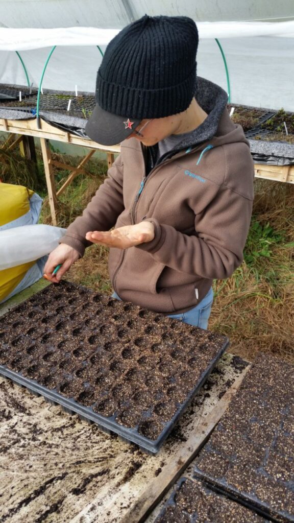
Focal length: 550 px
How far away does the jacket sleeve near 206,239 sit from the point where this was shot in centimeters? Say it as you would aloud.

One hundred forty-two centimetres.

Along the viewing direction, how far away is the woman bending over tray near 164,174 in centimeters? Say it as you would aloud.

One hundred forty-seven centimetres.

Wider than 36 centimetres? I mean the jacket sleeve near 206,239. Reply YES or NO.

NO.

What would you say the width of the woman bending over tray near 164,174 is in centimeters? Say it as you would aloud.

Thirty-eight centimetres.

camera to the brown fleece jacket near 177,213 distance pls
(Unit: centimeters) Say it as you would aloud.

One hundred forty-six centimetres.

